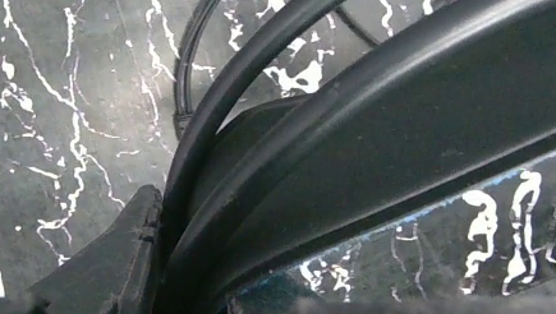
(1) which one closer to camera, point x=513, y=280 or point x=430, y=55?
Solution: point x=430, y=55
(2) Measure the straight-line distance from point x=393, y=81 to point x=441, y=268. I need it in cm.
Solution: about 40.7 centimetres
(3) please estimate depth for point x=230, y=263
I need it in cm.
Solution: about 8.4 centimetres
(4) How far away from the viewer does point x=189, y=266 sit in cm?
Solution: about 8.8 centimetres
